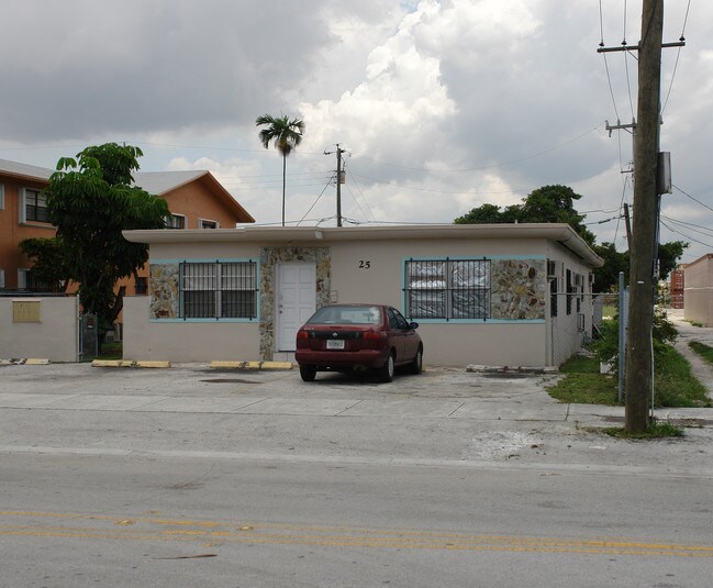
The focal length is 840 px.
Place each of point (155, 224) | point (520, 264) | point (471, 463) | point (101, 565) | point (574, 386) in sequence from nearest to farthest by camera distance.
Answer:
point (101, 565), point (471, 463), point (574, 386), point (520, 264), point (155, 224)

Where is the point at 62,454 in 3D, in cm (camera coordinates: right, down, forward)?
(-351, 191, 1002)

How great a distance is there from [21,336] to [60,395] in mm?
7666

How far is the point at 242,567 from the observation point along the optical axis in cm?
552

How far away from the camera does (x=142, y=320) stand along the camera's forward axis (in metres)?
21.1

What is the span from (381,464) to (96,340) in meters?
14.8

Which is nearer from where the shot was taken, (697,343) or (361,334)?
(361,334)

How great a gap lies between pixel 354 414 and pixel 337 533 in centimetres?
611

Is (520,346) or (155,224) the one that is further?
(155,224)

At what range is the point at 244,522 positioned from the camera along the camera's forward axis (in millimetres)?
6707

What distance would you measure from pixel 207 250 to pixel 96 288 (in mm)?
5417

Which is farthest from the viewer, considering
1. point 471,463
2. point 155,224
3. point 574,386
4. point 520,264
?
point 155,224

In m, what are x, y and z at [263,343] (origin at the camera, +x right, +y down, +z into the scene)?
(-2.27, 1.20, 20.39)

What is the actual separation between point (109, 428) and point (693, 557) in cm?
822

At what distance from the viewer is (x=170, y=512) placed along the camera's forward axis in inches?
278

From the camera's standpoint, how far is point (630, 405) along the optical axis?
10555mm

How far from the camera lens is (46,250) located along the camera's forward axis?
31062 mm

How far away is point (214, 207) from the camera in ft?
135

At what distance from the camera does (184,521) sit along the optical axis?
22.1 feet

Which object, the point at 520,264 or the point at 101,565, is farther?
the point at 520,264

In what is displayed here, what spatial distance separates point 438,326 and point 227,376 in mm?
5073

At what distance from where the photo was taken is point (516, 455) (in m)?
9.82

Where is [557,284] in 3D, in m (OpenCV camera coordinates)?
(4.95, -0.24, 20.69)
